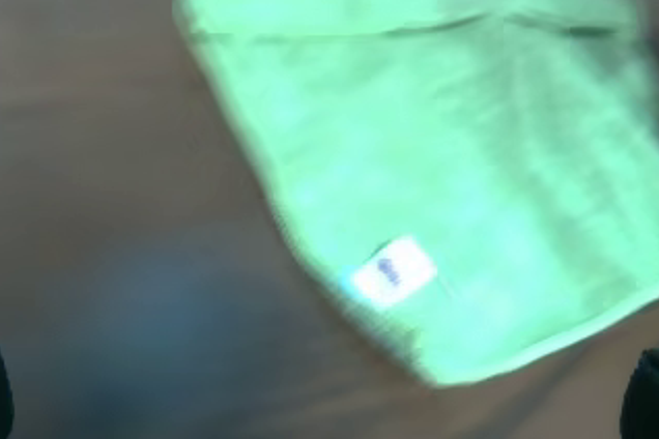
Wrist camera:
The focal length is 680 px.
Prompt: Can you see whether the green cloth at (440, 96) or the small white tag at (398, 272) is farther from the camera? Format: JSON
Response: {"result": "green cloth"}

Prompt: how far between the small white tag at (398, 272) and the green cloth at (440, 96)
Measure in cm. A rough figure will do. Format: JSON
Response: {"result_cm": 12}

